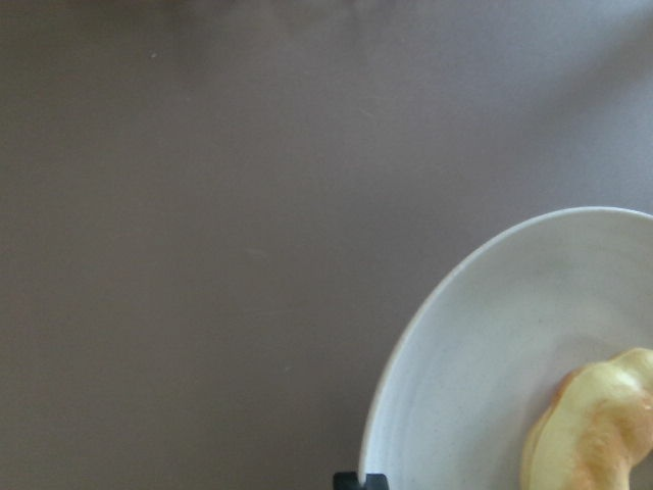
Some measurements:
Give the depth of the point at x=543, y=27 relative to the camera.
A. 10.6 inches
B. 15.0 inches
Answer:
A.
Which sits closer to the camera, the point at x=408, y=160 or the point at x=520, y=396, in this frame?
A. the point at x=408, y=160
B. the point at x=520, y=396
Answer:
B.
What is the direct line distance between the point at x=533, y=460 and the point at x=648, y=439?
A. 0.5 inches
B. 0.9 inches
C. 3.0 inches
D. 1.7 inches
Answer:
D.
Please compare the point at x=247, y=52 and the point at x=533, y=460 and say which is nearer to the camera.
A. the point at x=533, y=460
B. the point at x=247, y=52
Answer:
A.
Distance of the point at x=179, y=150 from camera < 10 inches?
A. Yes
B. No
Answer:
A.
How much distance lies between the point at x=520, y=396 and the point at x=247, y=52, point to point?
A. 14.0 inches
B. 7.4 inches
Answer:
B.
What's the depth to the point at x=648, y=439?
A. 6.9 inches
B. 4.1 inches
Answer:
A.
